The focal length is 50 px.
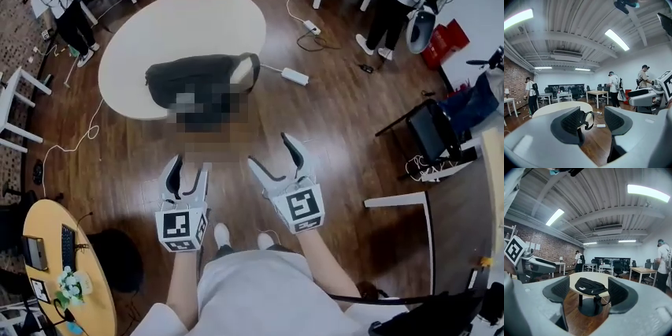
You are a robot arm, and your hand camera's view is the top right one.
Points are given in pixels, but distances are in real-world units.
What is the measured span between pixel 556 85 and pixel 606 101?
433.9 cm

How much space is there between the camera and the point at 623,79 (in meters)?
2.455

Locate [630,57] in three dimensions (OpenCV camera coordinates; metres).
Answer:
(2.221, -1.442, 1.858)

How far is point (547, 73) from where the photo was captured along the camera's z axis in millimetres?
3751

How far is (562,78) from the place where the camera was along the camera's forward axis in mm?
4386

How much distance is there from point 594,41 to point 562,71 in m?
3.289

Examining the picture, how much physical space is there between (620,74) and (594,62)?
220.9cm

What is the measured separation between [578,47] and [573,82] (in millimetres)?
3368

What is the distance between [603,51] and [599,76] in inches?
100.36

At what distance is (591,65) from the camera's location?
11.911ft

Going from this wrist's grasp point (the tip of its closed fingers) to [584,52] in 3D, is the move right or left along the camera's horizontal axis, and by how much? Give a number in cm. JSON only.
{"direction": "left", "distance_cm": 24.3}

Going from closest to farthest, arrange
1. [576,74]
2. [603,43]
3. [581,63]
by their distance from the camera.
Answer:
1. [603,43]
2. [581,63]
3. [576,74]

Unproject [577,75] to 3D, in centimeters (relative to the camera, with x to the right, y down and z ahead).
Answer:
(-109.9, -82.1, 499.9)

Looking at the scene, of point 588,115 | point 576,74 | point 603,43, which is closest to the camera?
point 588,115

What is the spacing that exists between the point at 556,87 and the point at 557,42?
364.2cm

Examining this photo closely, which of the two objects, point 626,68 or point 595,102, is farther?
point 595,102

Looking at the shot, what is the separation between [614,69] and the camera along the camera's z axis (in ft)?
9.406

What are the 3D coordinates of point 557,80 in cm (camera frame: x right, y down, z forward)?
(-277.0, -30.0, 417.9)

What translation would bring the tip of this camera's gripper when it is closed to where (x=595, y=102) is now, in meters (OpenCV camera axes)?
(0.447, 1.179, 2.954)

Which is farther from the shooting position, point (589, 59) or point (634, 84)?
point (589, 59)

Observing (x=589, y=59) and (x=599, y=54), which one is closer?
(x=599, y=54)

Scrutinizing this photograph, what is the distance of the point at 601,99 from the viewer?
3215 millimetres

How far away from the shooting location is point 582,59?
129.39 inches

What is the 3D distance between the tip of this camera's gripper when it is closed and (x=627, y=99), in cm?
287.1

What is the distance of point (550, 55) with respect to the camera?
1.889m

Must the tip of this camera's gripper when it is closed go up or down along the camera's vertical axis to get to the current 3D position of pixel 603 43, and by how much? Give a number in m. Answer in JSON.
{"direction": "up", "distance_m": 1.894}

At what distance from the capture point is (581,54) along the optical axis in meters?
2.315
